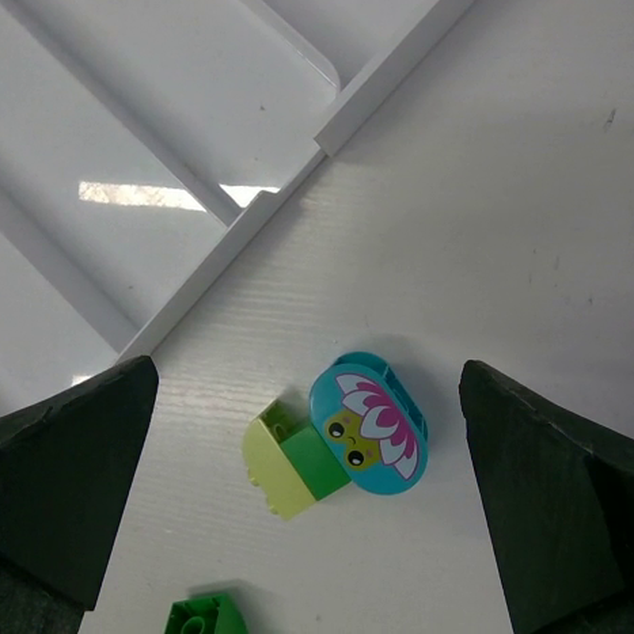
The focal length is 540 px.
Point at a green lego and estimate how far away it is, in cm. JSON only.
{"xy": [209, 614], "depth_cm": 27.8}
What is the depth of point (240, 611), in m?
0.287
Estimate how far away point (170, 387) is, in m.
0.283
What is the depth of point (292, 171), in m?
0.258
